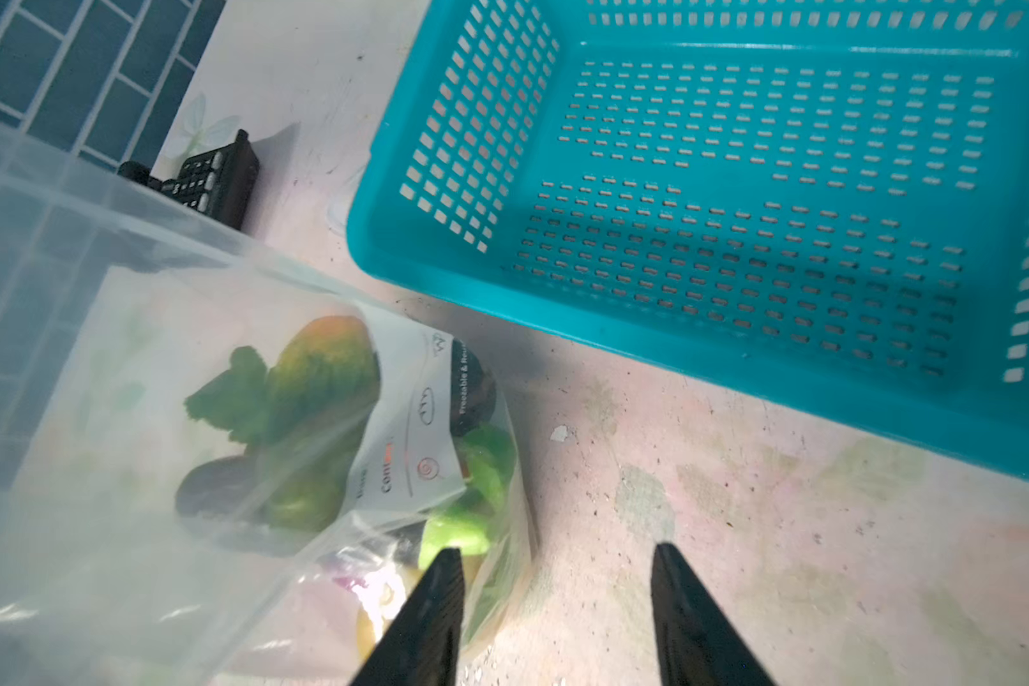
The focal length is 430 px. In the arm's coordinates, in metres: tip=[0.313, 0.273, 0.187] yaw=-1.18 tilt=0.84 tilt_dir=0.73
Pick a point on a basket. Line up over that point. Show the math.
Basket: at (771, 155)
Spot straight below the gripper: (649, 508)
Gap right in the picture ≈ 0.091 m
Gap up in the picture ≈ 0.195 m
Picture right, in the arm's axes = (cos(yaw), sin(yaw)) = (cos(-1.18), sin(-1.18)) = (0.381, -0.925)
Picture up, in the arm's axes = (-sin(yaw), cos(yaw)) = (0.925, 0.381)
Move = gap right · picture right + gap up · picture up = 0.091 · (0.381, -0.925) + 0.195 · (0.925, 0.381) = (0.215, -0.010) m
New position = tip + move = (0.313, 0.273) + (0.215, -0.010) = (0.528, 0.263) m
Length of the move = √(0.215² + (-0.010)²) = 0.215 m
Lined up before moving (within 0.02 m)? 0.215 ≥ 0.02, so no
